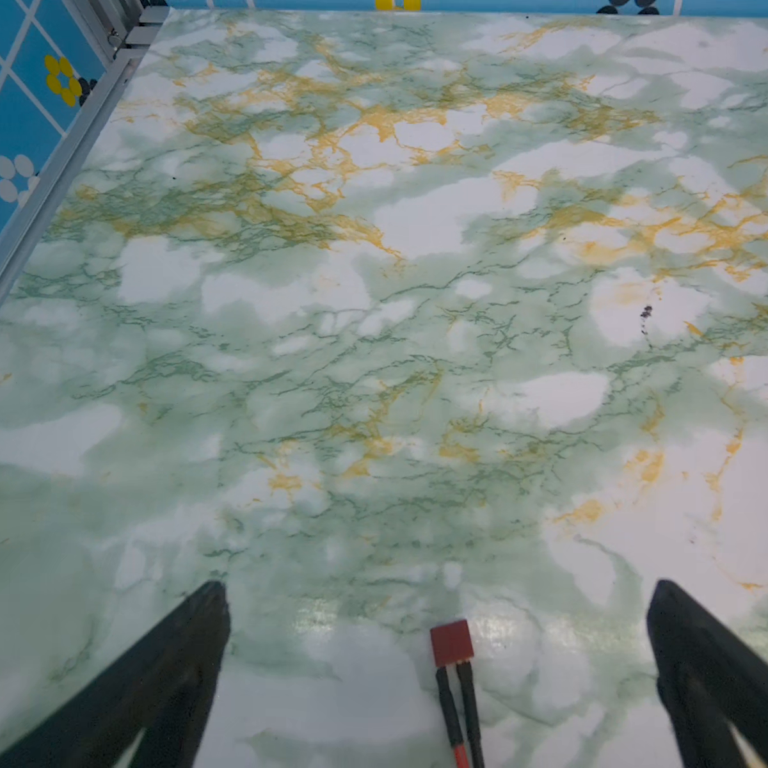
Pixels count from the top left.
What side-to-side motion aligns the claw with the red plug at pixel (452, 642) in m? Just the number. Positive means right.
0.008

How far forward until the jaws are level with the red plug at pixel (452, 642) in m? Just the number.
0.032

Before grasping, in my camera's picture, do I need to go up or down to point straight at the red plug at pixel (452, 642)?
down

